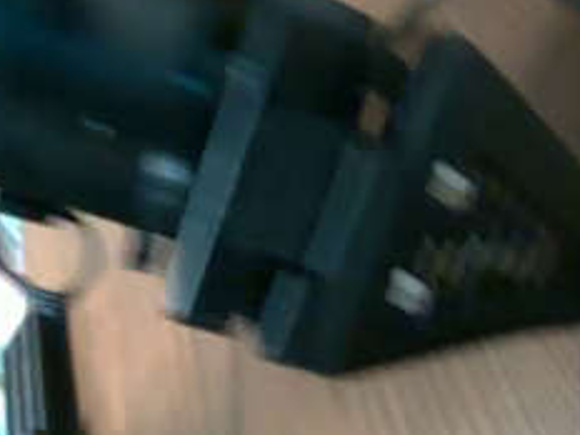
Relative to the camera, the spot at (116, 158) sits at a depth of 6.2 in.
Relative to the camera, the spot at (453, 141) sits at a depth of 5.6 in.
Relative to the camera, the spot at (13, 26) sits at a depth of 6.0 in.
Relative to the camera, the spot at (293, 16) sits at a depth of 5.5 in.
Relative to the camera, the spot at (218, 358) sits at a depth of 14.1 in.
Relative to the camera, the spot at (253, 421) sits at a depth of 12.8 in.
